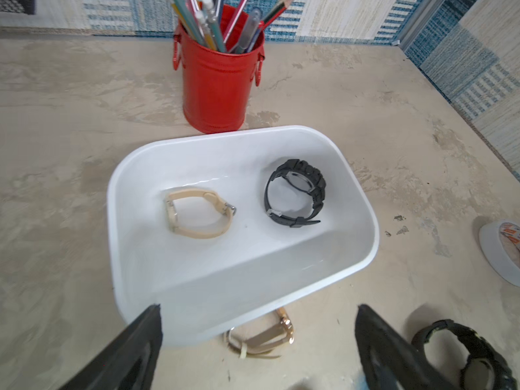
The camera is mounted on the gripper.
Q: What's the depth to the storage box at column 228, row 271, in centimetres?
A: 22.9 cm
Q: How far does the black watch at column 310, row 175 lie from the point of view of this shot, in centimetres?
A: 26.5 cm
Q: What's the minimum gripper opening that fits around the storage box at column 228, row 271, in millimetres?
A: 166 mm
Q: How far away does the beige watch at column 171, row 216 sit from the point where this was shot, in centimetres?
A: 23.0 cm
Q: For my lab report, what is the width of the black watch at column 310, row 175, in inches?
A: 2.9 in
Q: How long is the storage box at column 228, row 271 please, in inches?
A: 9.5 in
